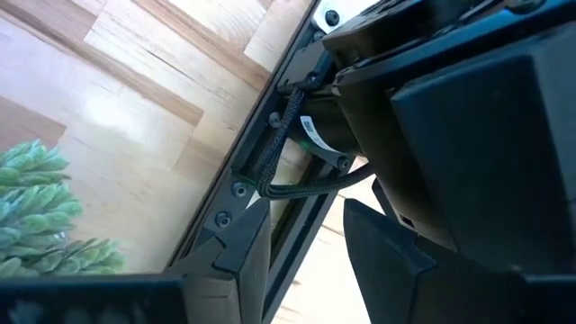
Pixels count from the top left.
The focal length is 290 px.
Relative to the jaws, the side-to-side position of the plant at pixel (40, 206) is 8 centimetres left.
